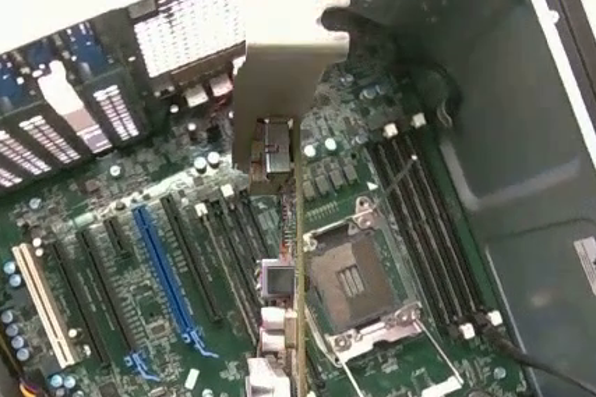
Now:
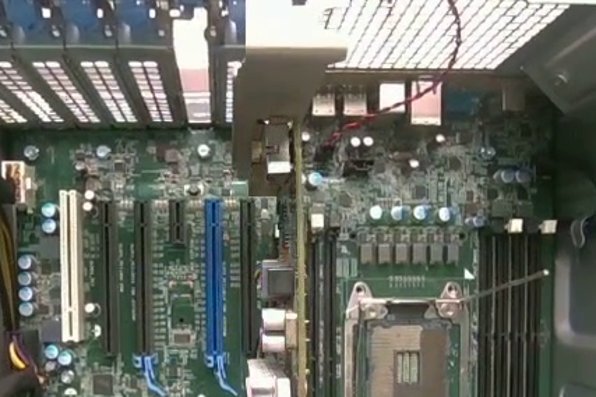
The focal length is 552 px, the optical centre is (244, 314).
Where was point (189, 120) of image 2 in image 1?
[93, 151]
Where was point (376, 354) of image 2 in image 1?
[321, 280]
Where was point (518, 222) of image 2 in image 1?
[391, 126]
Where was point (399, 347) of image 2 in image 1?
[338, 267]
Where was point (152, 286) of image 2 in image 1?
[117, 296]
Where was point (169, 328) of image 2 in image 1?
[144, 325]
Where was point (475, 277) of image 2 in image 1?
[378, 185]
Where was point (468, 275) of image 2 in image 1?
[371, 186]
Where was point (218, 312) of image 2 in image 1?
[178, 296]
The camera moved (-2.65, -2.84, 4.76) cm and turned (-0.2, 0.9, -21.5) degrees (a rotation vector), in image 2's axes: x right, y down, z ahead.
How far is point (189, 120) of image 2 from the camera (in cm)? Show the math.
In image 1: (93, 151)
Lens distortion: small
Corrected for the turn = (93, 151) rotated by (0.2, -0.9, 21.5) degrees = (155, 103)
Disparity in x = 155 - 189 = -34 px
Pixels from centre = 155 - 244 = -89 px
Depth = (focal length · move right - pixels from centre · move ahead) / disparity = (552 · (-2.65) - (-89) · 4.76) / (-34) = (-1462.8 - (-423.64)) / (-34) = -1039.16 / (-34) = 30.6 cm
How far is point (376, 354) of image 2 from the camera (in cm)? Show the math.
In image 1: (321, 280)
Lens distortion: small
Corrected for the turn = (321, 280) rotated by (0.2, -0.9, 21.5) degrees = (320, 307)
Disparity in x = 320 - 376 = -56 px
Pixels from centre = 320 - 244 = 76 px
Depth = (focal length · move right - pixels from centre · move ahead) / disparity = (552 · (-2.65) - 76 · 4.76) / (-56) = (-1462.8 - 361.76) / (-56) = -1824.56 / (-56) = 32.6 cm
